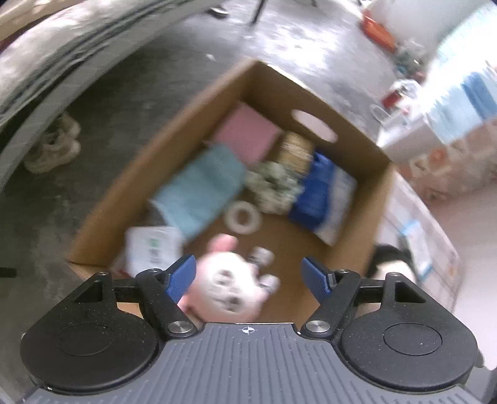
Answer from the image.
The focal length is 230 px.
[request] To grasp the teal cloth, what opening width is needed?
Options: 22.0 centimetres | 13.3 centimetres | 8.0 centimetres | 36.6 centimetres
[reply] 8.0 centimetres
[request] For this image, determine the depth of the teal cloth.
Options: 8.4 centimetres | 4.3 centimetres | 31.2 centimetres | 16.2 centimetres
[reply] 31.2 centimetres
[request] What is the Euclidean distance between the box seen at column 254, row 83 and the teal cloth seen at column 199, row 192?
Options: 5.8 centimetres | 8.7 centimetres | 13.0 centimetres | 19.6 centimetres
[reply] 19.6 centimetres
